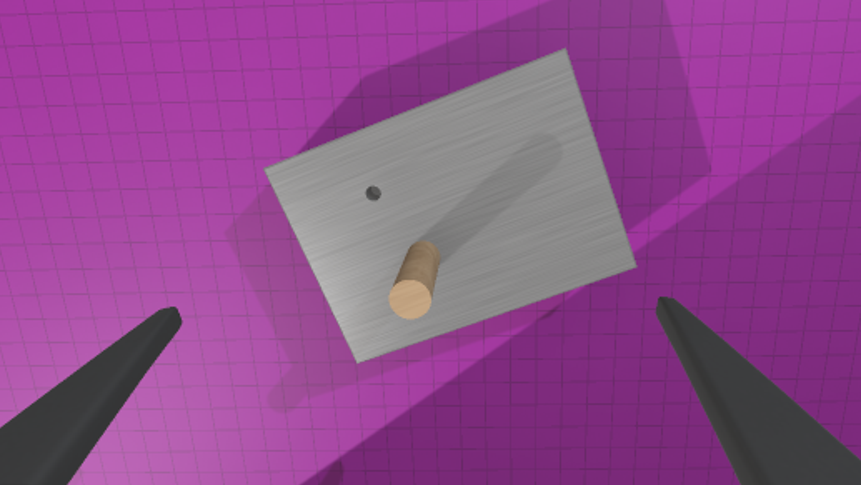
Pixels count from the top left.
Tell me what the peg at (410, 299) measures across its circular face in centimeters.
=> 1.0cm
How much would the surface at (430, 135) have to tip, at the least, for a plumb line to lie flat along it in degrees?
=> 90 deg
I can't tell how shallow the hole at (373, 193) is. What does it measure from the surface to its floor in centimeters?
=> 0.8cm
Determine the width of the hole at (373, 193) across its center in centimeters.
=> 0.5cm
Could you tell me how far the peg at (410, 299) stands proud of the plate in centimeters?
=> 3.2cm
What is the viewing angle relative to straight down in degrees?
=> 18 deg
